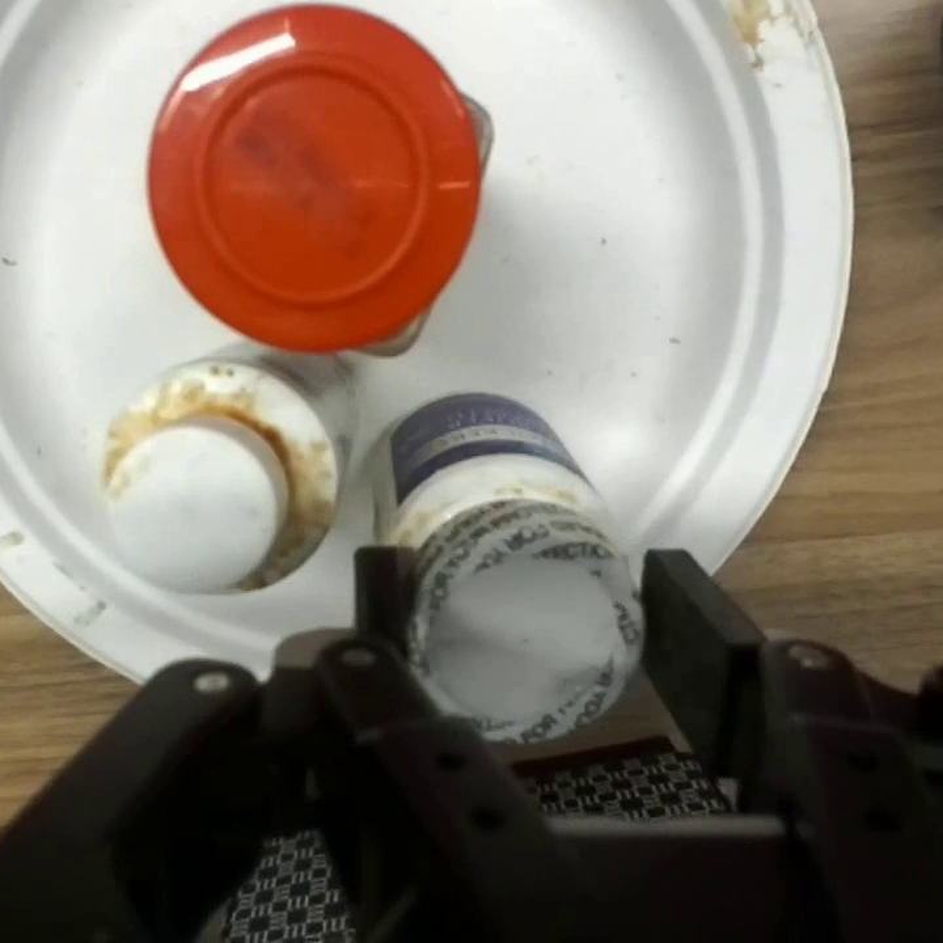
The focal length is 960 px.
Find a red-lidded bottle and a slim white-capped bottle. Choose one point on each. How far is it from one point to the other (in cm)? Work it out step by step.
Red-lidded bottle: pixel (314, 184), depth ≈ 12.0 cm
Slim white-capped bottle: pixel (223, 477), depth ≈ 14.3 cm
Gap in the image plane ≈ 4.0 cm
Depth gap = 14.3 − 12.0 = 2.3 cm
Straight-line distance = √(gap in the image plane² + depth gap²) = √(4.0² + 2.3²) = 4.6 cm
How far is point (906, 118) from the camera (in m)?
0.216
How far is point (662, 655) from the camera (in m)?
0.162
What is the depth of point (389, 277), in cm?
12.4
